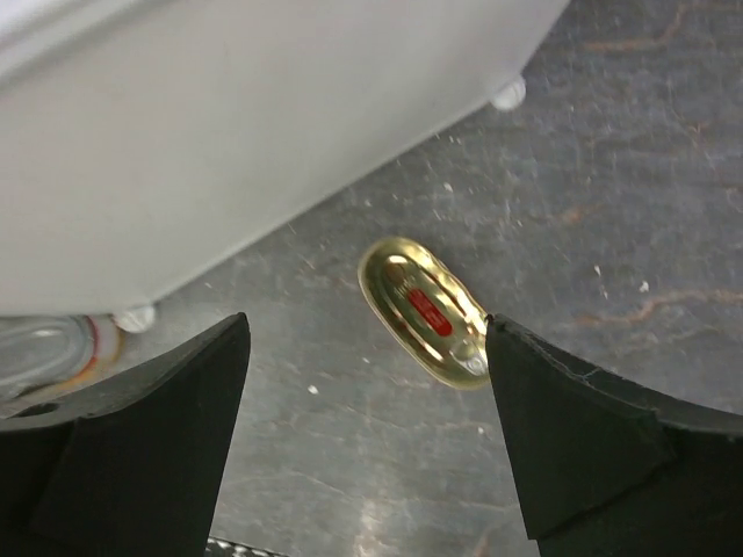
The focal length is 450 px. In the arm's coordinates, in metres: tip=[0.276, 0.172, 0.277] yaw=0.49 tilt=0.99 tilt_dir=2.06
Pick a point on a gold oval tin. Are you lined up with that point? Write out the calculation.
Gold oval tin: pixel (426, 308)
Where the gripper would land if it went straight down: (366, 328)
Offset right in the picture ≈ 0.051 m
Offset up in the picture ≈ 0.017 m
Picture right, in the arm's axes = (cos(yaw), sin(yaw)) = (cos(0.49), sin(0.49)) = (0.882, 0.471)
Picture up, in the arm's axes = (-sin(yaw), cos(yaw)) = (-0.471, 0.882)
Move = offset right * picture right + offset up * picture up = 0.051 * (0.882, 0.471) + 0.017 * (-0.471, 0.882) = (0.037, 0.039) m
New position = tip + move = (0.276, 0.172) + (0.037, 0.039) = (0.313, 0.211) m
Distance to move = sqrt(0.037^2 + 0.039^2) = 0.054 m
Lined up (within 0.02 m)? 0.054 >= 0.02, so no
